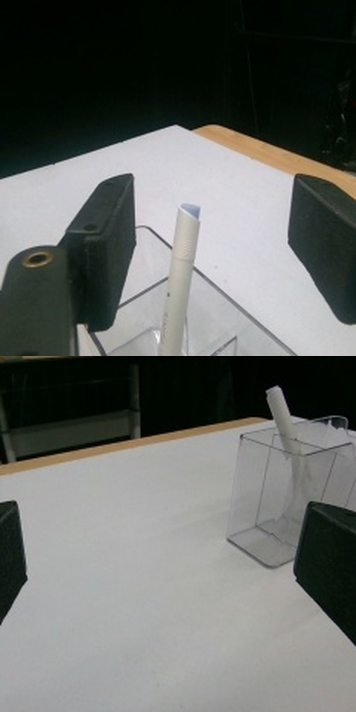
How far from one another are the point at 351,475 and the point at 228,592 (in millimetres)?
141

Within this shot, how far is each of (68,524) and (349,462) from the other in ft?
0.877

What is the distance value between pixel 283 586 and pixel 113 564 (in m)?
0.146

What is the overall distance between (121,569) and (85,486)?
186mm

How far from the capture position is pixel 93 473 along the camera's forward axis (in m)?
0.475

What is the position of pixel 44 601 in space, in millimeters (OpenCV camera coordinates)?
(-105, 53, 252)

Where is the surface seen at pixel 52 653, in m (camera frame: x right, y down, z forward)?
(-0.084, 0.080, 0.213)

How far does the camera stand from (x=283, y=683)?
0.209 metres

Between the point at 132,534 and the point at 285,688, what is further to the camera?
the point at 132,534

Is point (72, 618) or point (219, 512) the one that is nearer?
point (72, 618)

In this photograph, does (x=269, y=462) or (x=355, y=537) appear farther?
(x=269, y=462)

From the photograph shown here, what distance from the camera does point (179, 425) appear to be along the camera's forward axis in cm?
214.5

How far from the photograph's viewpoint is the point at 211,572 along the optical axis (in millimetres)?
295

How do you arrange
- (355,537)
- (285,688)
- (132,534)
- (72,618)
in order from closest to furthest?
(355,537) → (285,688) → (72,618) → (132,534)

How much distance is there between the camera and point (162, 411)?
2075 millimetres

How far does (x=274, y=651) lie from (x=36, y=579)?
0.638 feet

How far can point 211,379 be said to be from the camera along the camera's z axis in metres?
2.042

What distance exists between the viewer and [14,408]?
6.072 ft

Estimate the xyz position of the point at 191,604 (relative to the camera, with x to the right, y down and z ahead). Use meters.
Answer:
(0.010, 0.055, 0.261)

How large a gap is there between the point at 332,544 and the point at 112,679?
6.31 inches

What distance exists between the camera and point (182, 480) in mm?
460

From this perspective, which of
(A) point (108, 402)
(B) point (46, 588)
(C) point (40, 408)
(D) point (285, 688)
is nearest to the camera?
(D) point (285, 688)

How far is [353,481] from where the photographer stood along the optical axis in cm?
29.8
